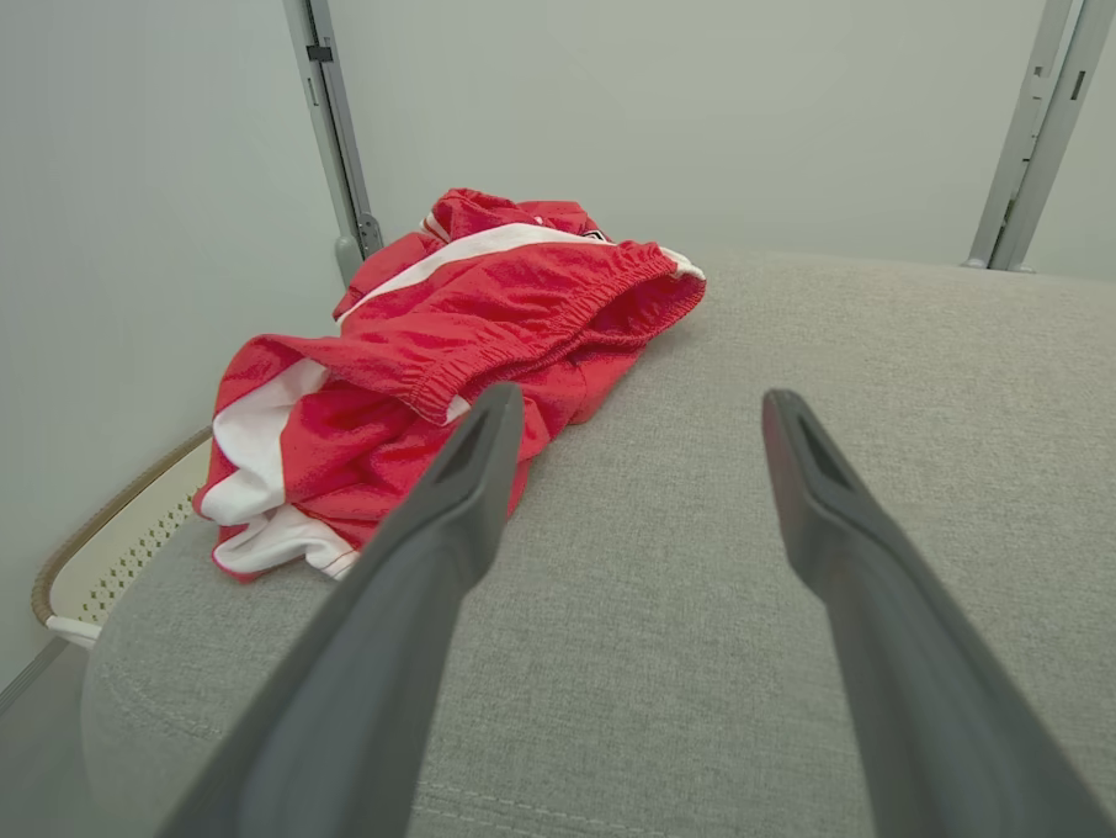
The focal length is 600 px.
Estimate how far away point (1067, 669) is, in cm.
22.7
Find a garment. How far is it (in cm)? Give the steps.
Location: (503, 297)
Endpoints: (213, 551), (625, 241)
Span in the image = sqrt((625 - 213)^2 + (551 - 241)^2) = 516 px
Actual span: about 27.8 cm
Depth = focal length * actual span / span in the image = 600 * 27.8 / 516 = 32.3 cm
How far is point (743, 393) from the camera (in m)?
0.35
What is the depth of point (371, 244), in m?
1.01
